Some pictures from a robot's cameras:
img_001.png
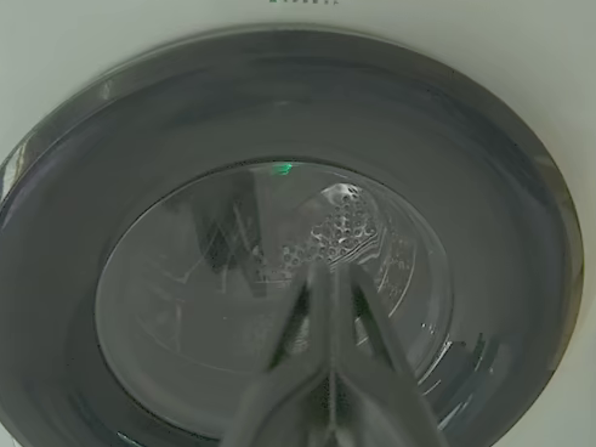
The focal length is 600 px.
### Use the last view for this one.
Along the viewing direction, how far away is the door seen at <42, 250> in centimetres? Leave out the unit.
39.6

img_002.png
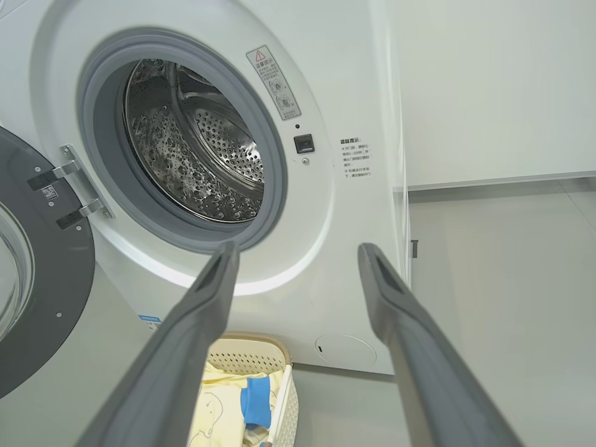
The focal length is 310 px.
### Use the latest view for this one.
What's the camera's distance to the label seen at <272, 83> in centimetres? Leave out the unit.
31.3

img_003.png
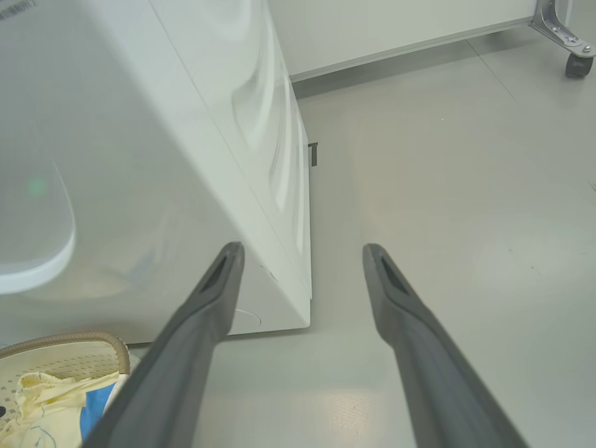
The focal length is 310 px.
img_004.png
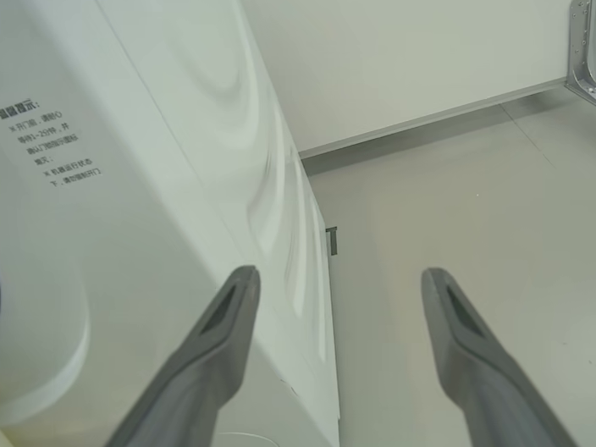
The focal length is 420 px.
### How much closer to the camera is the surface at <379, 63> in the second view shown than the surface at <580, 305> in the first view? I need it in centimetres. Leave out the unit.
18.8

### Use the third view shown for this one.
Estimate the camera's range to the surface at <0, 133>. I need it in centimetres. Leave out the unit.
17.8

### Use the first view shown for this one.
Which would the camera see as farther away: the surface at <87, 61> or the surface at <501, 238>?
surface at <501, 238>

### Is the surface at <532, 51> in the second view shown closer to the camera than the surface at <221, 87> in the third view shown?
nope

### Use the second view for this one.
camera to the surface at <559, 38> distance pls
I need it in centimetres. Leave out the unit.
67.0

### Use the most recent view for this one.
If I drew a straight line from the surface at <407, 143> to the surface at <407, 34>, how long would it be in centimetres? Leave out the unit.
25.0

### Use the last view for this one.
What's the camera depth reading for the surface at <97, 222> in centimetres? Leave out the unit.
23.2

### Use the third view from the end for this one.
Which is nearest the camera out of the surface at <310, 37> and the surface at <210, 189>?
surface at <310, 37>

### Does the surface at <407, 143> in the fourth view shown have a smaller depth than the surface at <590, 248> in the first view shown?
nope

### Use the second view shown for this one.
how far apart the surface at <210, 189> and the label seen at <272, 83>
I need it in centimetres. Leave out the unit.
45.9

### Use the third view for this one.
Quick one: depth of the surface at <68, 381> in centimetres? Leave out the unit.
39.0

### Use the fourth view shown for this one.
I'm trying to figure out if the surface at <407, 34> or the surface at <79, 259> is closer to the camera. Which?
surface at <79, 259>

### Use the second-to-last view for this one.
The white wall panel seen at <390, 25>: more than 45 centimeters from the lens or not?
yep

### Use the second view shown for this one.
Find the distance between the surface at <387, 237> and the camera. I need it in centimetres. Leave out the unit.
36.5

